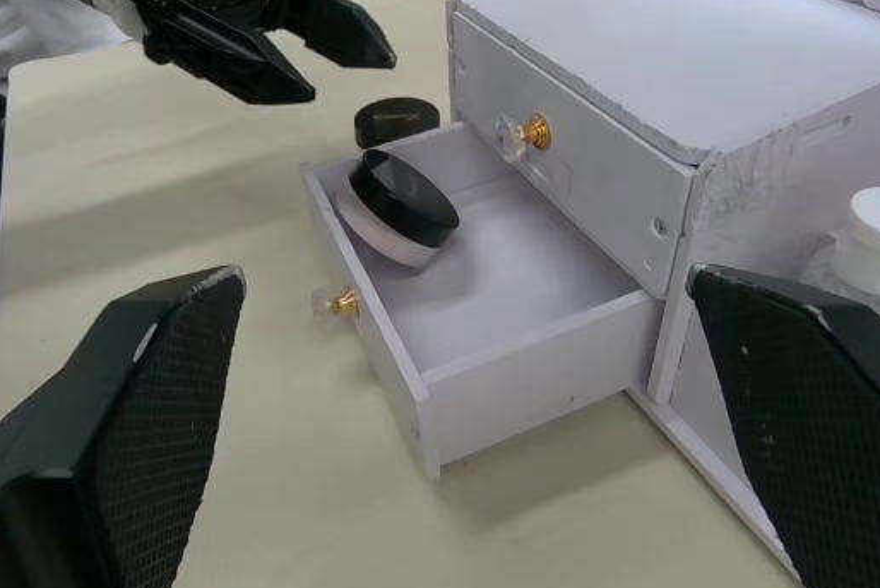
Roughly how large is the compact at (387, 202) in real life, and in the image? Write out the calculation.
Actual size ~ 5.0 cm
Edges: (349, 173), (442, 246)
Size in pixels = sqrt((442 - 349)**2 + (246 - 173)**2) = 118 px
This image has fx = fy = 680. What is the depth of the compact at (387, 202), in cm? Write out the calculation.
Distance from the camera = focal length * actual size / size in pixels = 680 * 5.0 / 118 = 28.8 cm
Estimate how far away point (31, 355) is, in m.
0.309
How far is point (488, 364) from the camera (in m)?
0.216
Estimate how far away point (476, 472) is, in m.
0.247
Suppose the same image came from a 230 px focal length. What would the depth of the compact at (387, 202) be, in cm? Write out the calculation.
Distance from the camera = focal length * actual size / size in pixels = 230 * 5.0 / 118 = 9.7 cm
